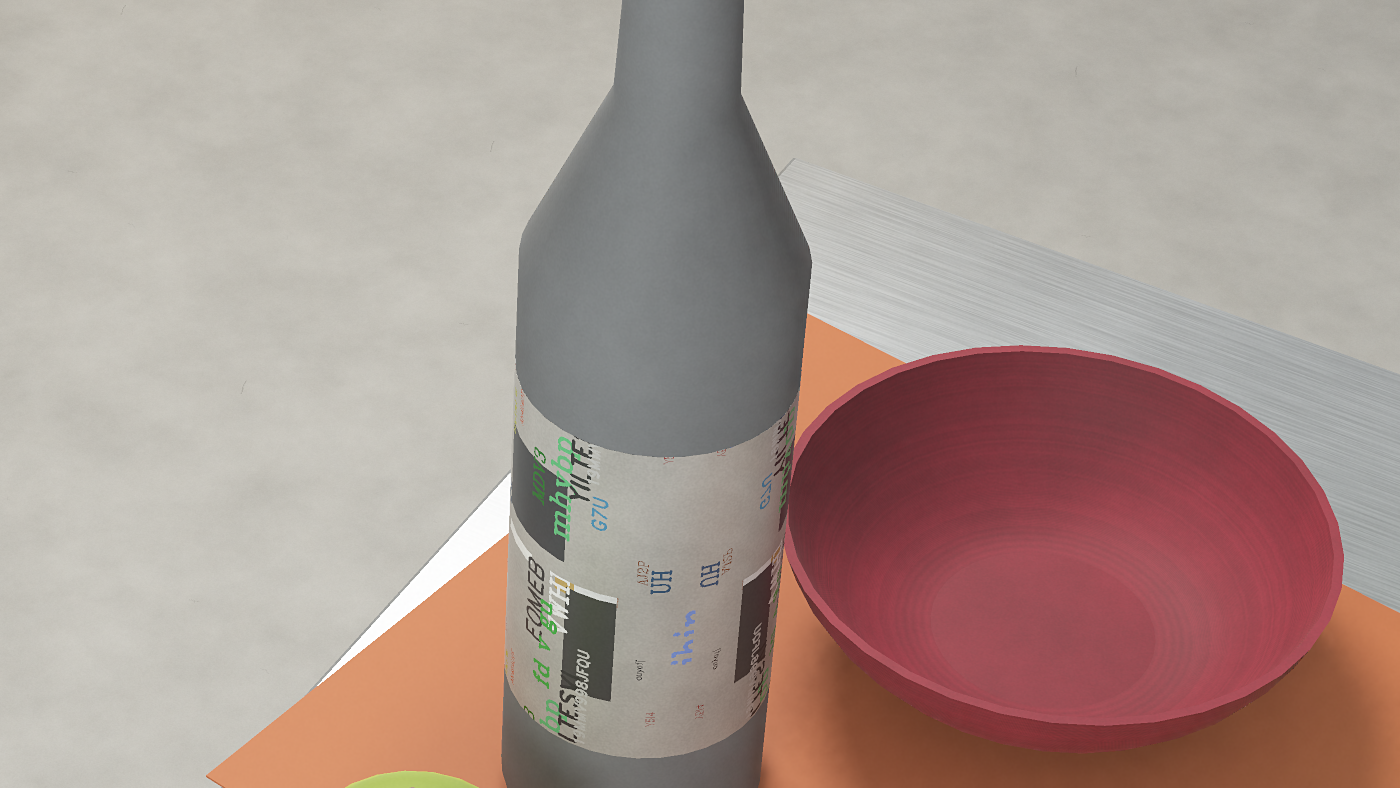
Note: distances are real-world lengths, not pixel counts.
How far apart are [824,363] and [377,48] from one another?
125.9 cm

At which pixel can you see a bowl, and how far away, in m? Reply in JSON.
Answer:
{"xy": [1060, 546], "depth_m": 1.118}

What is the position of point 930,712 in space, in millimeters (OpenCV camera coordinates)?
(66, 91, 1021)

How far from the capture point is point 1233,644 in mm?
1076

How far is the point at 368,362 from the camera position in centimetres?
214.4

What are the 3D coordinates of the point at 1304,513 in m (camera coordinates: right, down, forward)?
(0.184, 0.036, 1.083)

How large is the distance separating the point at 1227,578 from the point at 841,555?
12.0 centimetres

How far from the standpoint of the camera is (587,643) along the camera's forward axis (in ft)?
3.158

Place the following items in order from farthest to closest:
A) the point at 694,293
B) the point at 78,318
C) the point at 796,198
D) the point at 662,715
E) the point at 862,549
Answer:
the point at 78,318
the point at 796,198
the point at 862,549
the point at 662,715
the point at 694,293

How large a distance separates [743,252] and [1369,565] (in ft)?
1.056

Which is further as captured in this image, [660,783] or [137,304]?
[137,304]

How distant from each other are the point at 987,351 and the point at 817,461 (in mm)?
72

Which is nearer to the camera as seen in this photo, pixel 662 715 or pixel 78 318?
pixel 662 715

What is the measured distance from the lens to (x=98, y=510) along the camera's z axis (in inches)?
79.84

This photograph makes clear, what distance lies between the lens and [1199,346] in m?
1.208

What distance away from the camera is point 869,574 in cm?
109.3

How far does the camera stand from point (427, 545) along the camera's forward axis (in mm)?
2022

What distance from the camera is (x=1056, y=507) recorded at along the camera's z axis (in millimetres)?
1126
